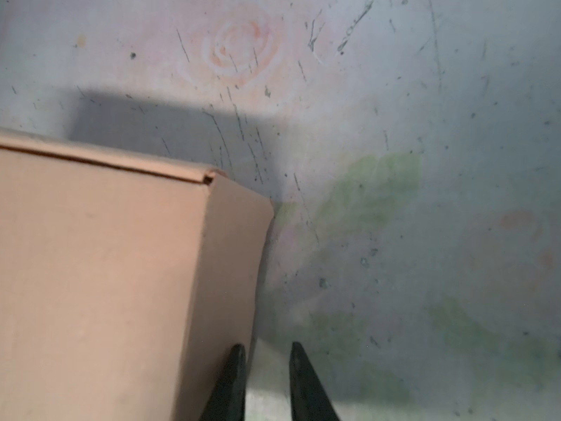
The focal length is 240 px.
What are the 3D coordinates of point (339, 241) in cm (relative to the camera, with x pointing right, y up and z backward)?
(2.6, -1.4, -11.0)

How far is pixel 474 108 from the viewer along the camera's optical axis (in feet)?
0.367

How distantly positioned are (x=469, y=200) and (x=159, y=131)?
0.148 metres

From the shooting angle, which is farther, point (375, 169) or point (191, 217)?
point (375, 169)

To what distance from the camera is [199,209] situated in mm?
70

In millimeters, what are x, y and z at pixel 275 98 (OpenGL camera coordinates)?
(-3, 50, -117)

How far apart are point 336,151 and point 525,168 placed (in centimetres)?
7.8

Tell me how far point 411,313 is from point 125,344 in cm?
11.0

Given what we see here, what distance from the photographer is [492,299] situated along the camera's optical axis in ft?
0.344

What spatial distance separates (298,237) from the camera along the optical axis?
11.1cm

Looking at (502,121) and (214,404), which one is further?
(502,121)

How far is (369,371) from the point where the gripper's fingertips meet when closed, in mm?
49

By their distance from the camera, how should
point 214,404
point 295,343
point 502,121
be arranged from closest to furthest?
point 214,404, point 295,343, point 502,121

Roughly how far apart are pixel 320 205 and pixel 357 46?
72 millimetres

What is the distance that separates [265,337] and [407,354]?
2.44 inches

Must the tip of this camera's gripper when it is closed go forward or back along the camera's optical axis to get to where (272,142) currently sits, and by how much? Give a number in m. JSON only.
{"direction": "forward", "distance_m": 0.023}

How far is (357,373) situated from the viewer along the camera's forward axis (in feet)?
0.343

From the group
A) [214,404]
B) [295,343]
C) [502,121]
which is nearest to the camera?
[214,404]

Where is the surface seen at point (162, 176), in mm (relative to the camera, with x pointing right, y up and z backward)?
(-37, 10, -72)

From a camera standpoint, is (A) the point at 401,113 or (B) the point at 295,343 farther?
(A) the point at 401,113

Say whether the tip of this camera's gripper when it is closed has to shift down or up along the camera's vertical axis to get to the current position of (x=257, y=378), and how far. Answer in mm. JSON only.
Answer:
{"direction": "down", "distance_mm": 19}

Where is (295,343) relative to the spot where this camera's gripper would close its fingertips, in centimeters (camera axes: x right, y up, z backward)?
(1.3, 0.6, 0.1)

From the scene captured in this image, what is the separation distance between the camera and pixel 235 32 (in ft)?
0.397

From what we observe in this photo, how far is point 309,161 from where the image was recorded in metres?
0.114

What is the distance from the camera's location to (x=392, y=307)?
10.6 centimetres

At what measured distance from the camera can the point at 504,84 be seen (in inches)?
4.41

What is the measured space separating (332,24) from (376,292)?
0.118 metres
